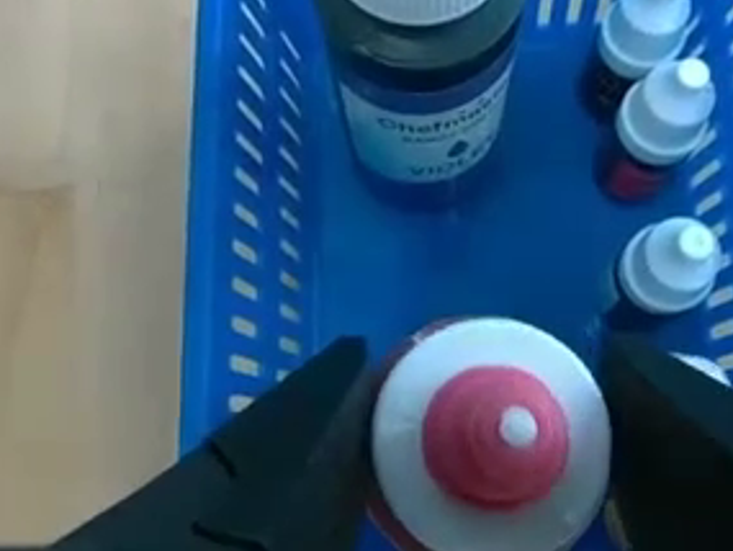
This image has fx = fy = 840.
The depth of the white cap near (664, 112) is 16.2 cm.
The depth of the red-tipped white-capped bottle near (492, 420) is 8.9 cm.
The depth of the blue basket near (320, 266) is 19.6 cm.
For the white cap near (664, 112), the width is 2.2 cm.
